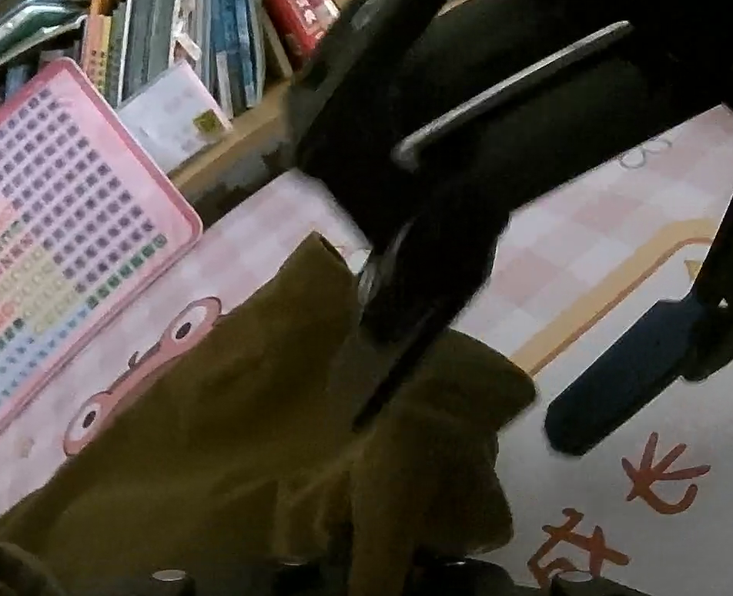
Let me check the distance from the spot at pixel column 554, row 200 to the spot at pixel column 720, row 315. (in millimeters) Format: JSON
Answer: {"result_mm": 168}
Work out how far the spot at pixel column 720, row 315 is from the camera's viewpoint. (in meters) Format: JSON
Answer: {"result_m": 0.110}
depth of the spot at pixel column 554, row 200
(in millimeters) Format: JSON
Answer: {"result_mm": 269}
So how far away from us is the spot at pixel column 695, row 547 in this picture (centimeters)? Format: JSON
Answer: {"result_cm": 12.8}
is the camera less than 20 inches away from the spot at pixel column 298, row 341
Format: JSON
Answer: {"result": true}
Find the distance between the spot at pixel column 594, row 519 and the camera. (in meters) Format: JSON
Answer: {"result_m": 0.149}
